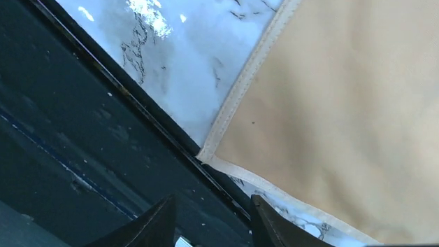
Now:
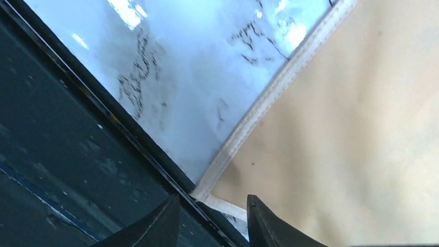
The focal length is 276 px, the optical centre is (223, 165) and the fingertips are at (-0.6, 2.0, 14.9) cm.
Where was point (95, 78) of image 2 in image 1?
[102, 48]
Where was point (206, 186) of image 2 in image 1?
[210, 147]
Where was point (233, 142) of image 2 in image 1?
[231, 101]
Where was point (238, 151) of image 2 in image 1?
[237, 110]
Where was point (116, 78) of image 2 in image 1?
[119, 46]
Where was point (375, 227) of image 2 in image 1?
[388, 187]
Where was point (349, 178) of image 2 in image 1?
[353, 133]
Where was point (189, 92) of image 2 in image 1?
[185, 53]
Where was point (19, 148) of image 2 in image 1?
[45, 119]
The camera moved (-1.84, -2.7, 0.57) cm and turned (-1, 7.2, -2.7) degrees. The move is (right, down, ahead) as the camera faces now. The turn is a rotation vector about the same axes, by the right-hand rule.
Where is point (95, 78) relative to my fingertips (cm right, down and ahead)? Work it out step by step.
Match in image 1: (102, 48)
Lens distortion: small
Corrected for the turn = (102, 48) rotated by (1, -7.2, 2.7) degrees = (63, 27)
Disparity in y = 27 - 78 = -51 px
Pixels from centre = 27 - 165 = -138 px
Depth = (focal length * move down - pixels from centre * move ahead) / disparity = (276 * (-2.7) - (-138) * 0.57) / (-51) = (-745.2 - (-78.66)) / (-51) = -666.54 / (-51) = 13.1 cm
Right of the camera = (x - centre x) * depth / focal length = (95 - 223) * 13.1 / 276 = -6.1 cm
Down from the camera = (y - centre y) * depth / focal length = (78 - 165) * 13.1 / 276 = -4.1 cm
From the fingertips = (right, down, depth) - fingertips = (-6.1, -4.1, 13.1) - (-0.6, 2.0, 14.9) = (-5.5, -6.1, -1.8) cm
Would closing now pinch that exact spot? no
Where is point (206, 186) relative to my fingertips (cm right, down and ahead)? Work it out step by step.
Match in image 1: (210, 147)
Lens distortion: small
Corrected for the turn = (210, 147) rotated by (1, -7.2, 2.7) degrees = (176, 140)
Disparity in y = 140 - 186 = -46 px
Pixels from centre = 140 - 165 = -25 px
Depth = (focal length * move down - pixels from centre * move ahead) / disparity = (276 * (-2.7) - (-25) * 0.57) / (-46) = (-745.2 - (-14.25)) / (-46) = -730.95 / (-46) = 15.9 cm
Right of the camera = (x - centre x) * depth / focal length = (206 - 223) * 15.9 / 276 = -1.0 cm
Down from the camera = (y - centre y) * depth / focal length = (186 - 165) * 15.9 / 276 = 1.2 cm
From the fingertips = (right, down, depth) - fingertips = (-1.0, 1.2, 15.9) - (-0.6, 2.0, 14.9) = (-0.4, -0.8, 1.0) cm
Would closing now pinch that exact spot? maybe
